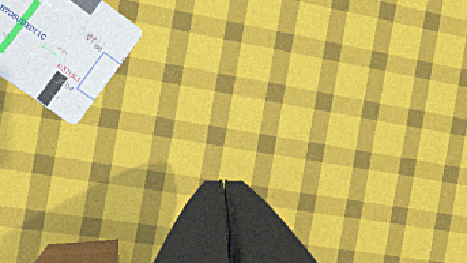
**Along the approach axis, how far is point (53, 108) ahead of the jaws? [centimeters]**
~4.9 cm

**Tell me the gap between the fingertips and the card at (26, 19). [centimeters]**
~11.5 cm

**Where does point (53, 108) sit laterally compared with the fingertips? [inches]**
2.9 in to the left

